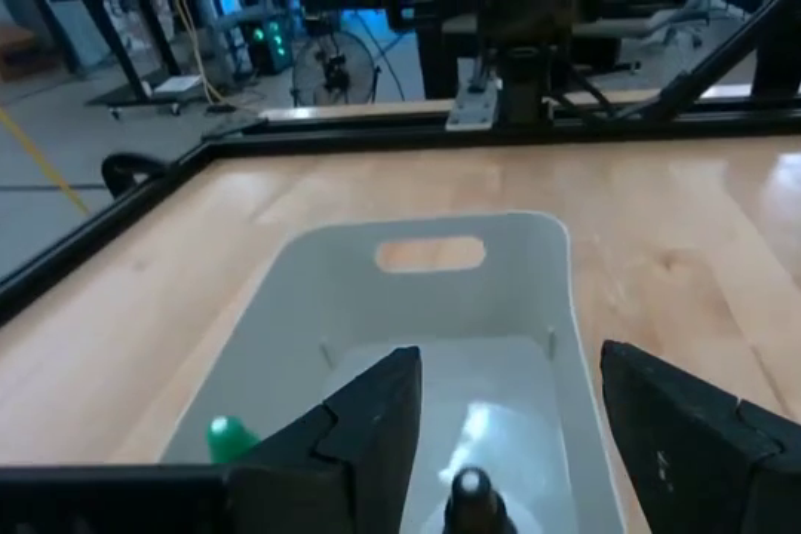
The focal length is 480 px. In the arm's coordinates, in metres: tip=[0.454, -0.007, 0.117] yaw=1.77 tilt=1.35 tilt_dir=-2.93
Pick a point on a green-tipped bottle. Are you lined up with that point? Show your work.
Green-tipped bottle: pixel (230, 439)
Where the gripper would land, going straight down: below the picture
Offset right in the picture ≈ -0.058 m
Offset up in the picture ≈ -0.019 m (as if seen from straight overhead; perspective puts the point's pixel above the landing spot)
Picture right, in the arm's axes = (cos(yaw), sin(yaw)) = (cos(1.77), sin(1.77)) = (-0.198, 0.980)
Picture up, in the arm's axes = (-sin(yaw), cos(yaw)) = (-0.980, -0.198)
Move = offset right × picture right + offset up × picture up = -0.058 × (-0.198, 0.980) + (-0.019) × (-0.980, -0.198) = (0.030, -0.053) m
Target = tip + move = (0.454, -0.007) + (0.030, -0.053) = (0.484, -0.060) m
Distance to move = √(0.030² + (-0.053)²) = 0.061 m
Lined up (within 0.02 m)? 0.061 ≥ 0.02, so no
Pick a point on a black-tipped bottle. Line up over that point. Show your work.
Black-tipped bottle: pixel (475, 513)
Where the gripper would land, going straight down: below the picture
Offset right in the picture ≈ -0.009 m
Offset up in the picture ≈ -0.033 m (as if seen from straight overhead; perspective puts the point's pixel above the landing spot)
Picture right, in the arm's axes = (cos(yaw), sin(yaw)) = (cos(1.77), sin(1.77)) = (-0.198, 0.980)
Picture up, in the arm's axes = (-sin(yaw), cos(yaw)) = (-0.980, -0.198)
Move = offset right × picture right + offset up × picture up = -0.009 × (-0.198, 0.980) + (-0.033) × (-0.980, -0.198) = (0.034, -0.002) m
Target = tip + move = (0.454, -0.007) + (0.034, -0.002) = (0.488, -0.009) m
Distance to move = √(0.034² + (-0.002)²) = 0.034 m
Lined up to begin with (within 0.02 m)? 0.034 ≥ 0.02, so no
